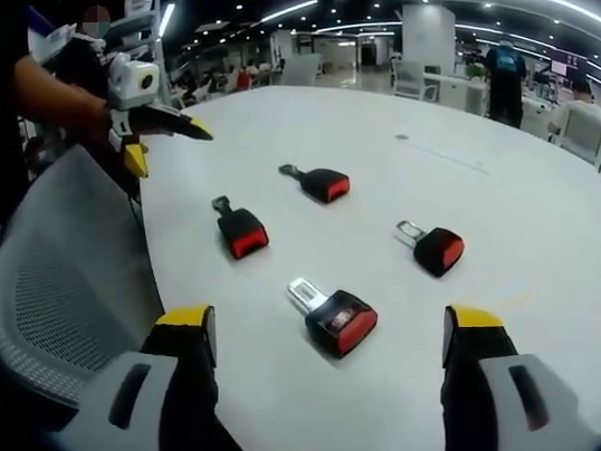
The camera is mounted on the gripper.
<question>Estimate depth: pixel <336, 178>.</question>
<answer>36.1 cm</answer>
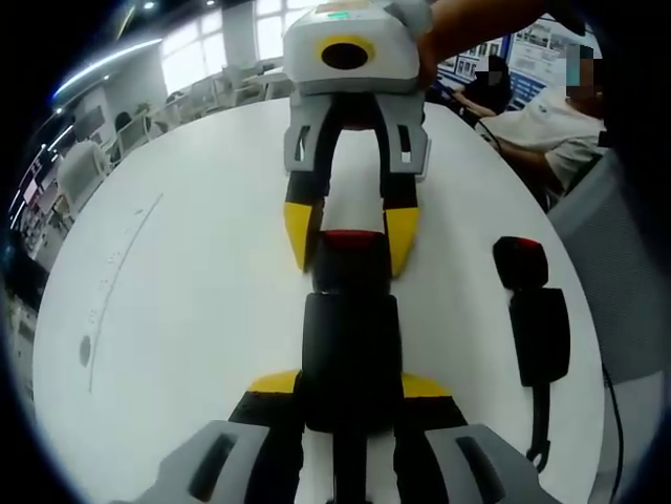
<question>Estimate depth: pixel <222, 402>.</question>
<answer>10.9 cm</answer>
